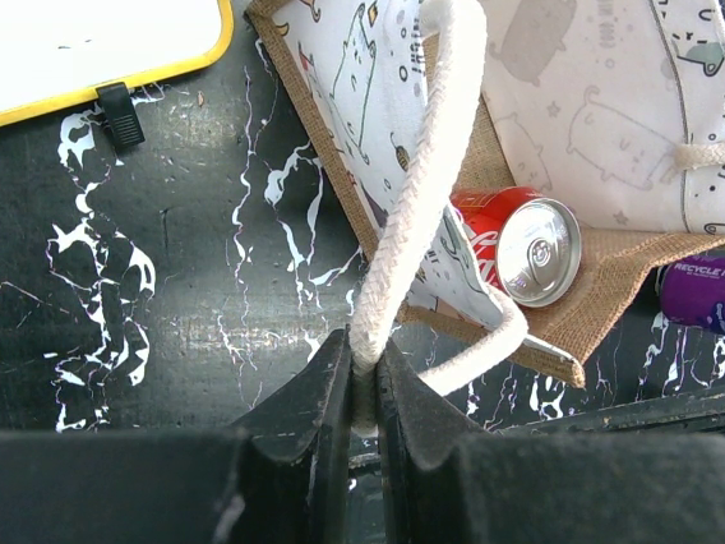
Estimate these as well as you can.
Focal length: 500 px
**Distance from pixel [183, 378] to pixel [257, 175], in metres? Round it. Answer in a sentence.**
It's about 0.13 m.

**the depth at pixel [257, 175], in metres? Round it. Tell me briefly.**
Close to 0.30 m.

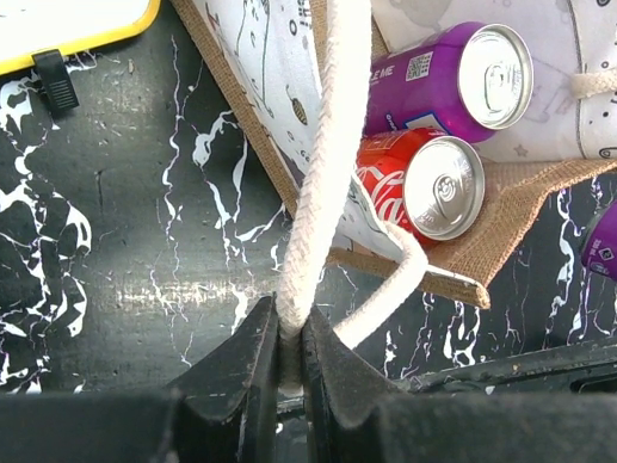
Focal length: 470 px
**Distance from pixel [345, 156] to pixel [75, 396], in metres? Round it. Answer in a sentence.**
It's about 0.08 m.

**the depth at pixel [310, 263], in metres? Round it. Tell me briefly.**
Close to 0.11 m.

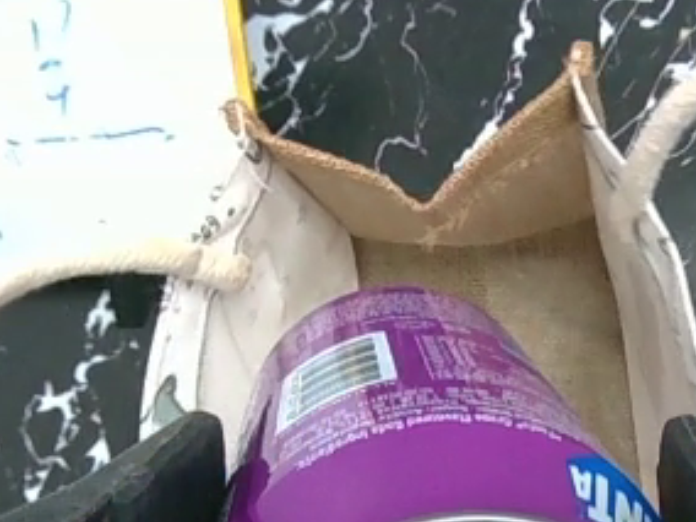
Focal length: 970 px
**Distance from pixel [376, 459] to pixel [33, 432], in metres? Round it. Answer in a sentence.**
It's about 0.40 m.

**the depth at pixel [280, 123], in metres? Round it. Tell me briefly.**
Close to 0.48 m.

